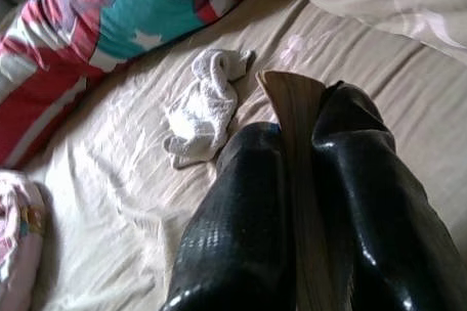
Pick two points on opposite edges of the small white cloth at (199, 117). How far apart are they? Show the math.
Physical size ~ 16.8 cm
Endpoints: (185, 165), (219, 50)
Size in the image = sqrt((219 - 185)**2 + (165 - 50)**2) = 120 px
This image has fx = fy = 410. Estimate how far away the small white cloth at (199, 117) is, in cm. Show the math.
Distance = focal length * physical size / size in the image = 410 * 16.8 / 120 = 57.4 cm
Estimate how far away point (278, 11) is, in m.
0.60
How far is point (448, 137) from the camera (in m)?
0.32
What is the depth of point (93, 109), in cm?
85.5
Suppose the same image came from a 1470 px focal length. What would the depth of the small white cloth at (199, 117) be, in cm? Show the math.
Distance = focal length * physical size / size in the image = 1470 * 16.8 / 120 = 205.8 cm
